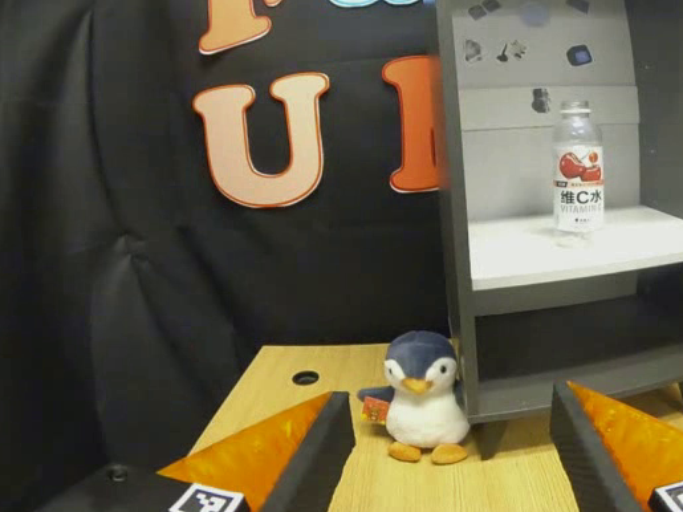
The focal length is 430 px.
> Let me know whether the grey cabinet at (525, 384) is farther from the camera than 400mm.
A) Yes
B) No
A
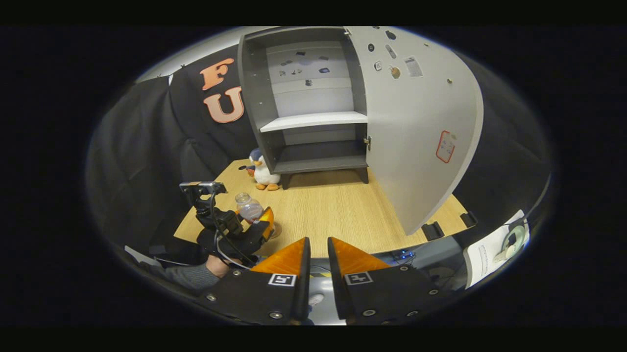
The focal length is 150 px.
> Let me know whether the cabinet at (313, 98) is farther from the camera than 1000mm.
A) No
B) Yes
A
